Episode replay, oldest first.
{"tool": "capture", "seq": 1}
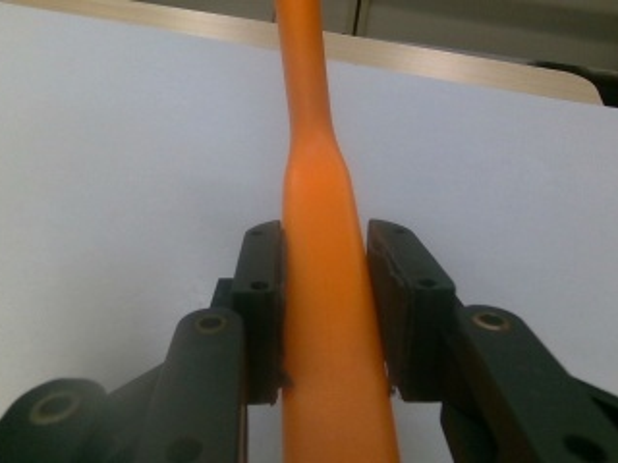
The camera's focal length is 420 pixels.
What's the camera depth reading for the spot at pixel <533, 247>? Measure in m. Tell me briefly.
Roughly 0.210 meters from the viewpoint.

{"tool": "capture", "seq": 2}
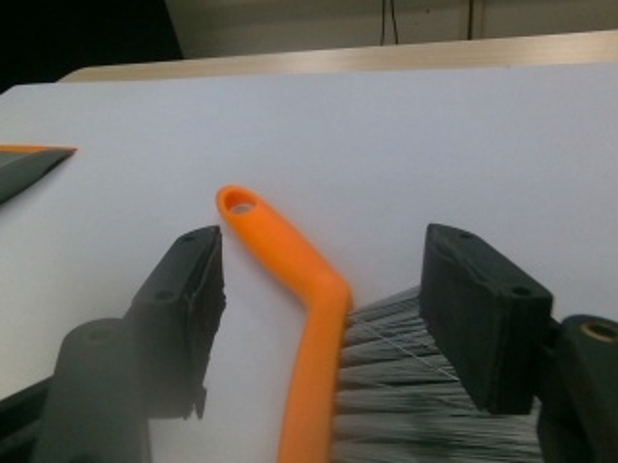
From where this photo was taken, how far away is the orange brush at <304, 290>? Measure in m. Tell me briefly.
The orange brush at <304, 290> sits about 0.176 meters away.

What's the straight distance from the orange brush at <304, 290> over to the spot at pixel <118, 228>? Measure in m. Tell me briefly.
Approximately 0.143 meters.

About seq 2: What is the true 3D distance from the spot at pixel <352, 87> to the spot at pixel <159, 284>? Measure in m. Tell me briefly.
About 0.283 meters, straight-line.

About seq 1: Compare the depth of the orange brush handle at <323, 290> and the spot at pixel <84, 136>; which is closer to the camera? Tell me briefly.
I'd say the orange brush handle at <323, 290>.

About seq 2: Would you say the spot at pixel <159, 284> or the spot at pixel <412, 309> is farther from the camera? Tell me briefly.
The more distant is the spot at pixel <412, 309>.

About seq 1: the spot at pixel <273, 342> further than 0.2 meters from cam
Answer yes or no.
no

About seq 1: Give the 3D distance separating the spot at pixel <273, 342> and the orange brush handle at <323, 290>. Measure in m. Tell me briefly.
It comes to 0.018 meters.

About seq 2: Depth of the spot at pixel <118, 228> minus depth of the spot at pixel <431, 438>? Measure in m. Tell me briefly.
Around 0.133 meters deeper.

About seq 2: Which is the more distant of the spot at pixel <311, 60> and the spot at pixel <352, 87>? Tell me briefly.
The spot at pixel <311, 60> is the farther one.

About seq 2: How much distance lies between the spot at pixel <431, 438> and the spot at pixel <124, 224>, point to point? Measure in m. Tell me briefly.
Approximately 0.212 meters.

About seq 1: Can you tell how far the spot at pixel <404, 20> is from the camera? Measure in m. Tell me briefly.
It's about 1.307 meters away.

